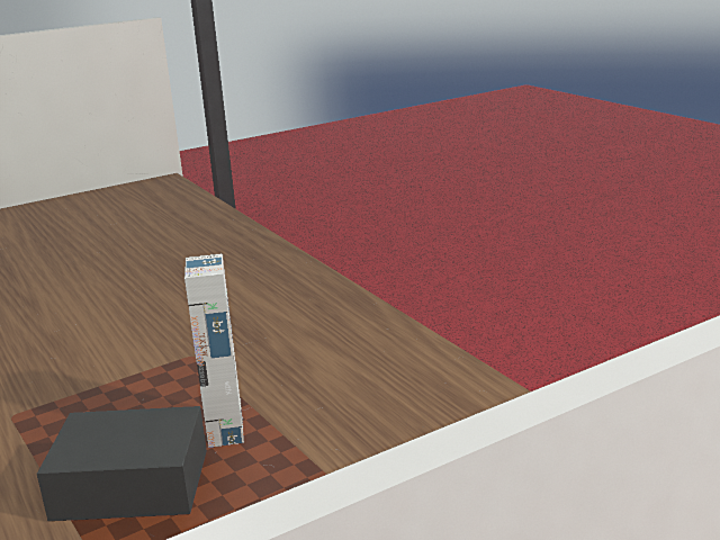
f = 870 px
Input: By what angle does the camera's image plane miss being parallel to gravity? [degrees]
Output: 23
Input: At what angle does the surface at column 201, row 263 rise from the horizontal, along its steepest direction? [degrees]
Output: 0
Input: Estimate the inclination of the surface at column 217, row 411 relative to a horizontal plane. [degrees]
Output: 90
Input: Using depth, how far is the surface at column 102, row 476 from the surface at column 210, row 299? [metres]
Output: 0.194
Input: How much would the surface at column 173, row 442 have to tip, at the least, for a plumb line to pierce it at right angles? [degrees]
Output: 0
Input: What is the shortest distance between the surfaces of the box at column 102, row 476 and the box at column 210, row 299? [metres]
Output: 0.005
